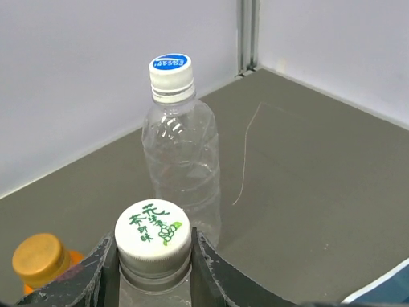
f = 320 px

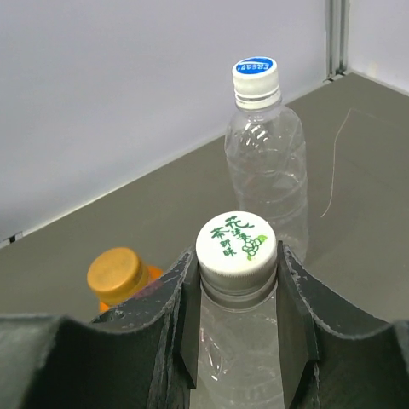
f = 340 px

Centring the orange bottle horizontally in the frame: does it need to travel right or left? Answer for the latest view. right
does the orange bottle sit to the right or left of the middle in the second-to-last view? left
